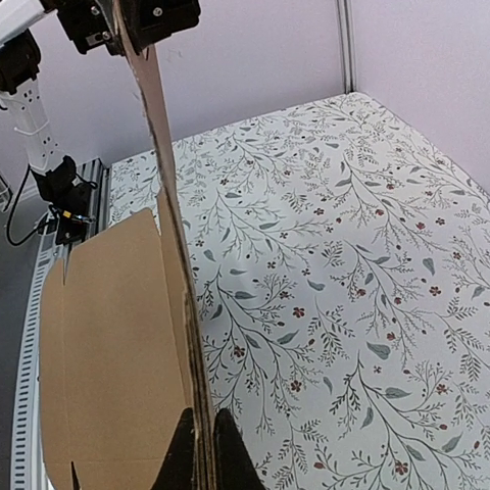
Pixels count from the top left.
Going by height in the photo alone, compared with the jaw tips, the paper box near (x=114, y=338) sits higher.
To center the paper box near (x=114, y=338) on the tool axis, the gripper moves 11.9 cm left and 21.9 cm down.
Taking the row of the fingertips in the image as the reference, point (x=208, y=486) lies below it.
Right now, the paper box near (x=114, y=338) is 38.6 cm from the gripper tips.
